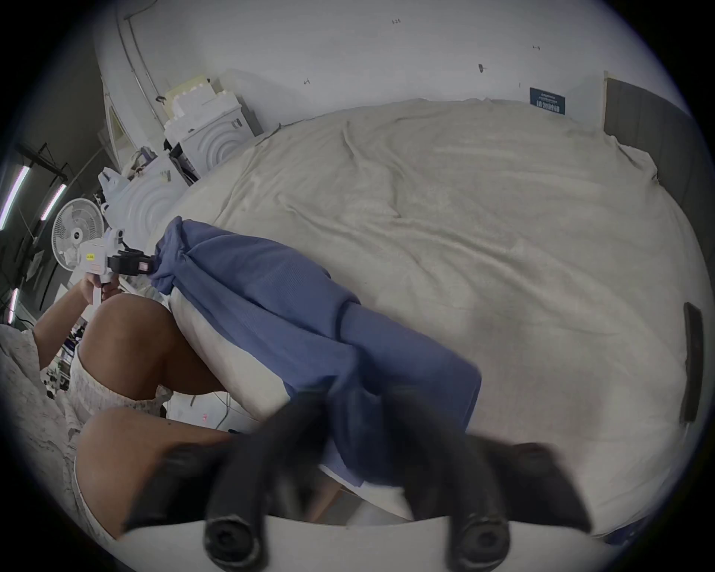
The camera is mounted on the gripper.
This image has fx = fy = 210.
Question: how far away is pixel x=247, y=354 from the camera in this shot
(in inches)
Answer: 7.3 inches.

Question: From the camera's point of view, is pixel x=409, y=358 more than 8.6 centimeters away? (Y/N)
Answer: Y.

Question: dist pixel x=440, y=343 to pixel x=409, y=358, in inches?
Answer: 1.1 inches.

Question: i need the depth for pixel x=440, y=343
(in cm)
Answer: 14.1 centimeters.

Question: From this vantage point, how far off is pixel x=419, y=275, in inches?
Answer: 6.9 inches.

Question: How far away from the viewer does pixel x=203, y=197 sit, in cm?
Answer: 61.5 centimeters.

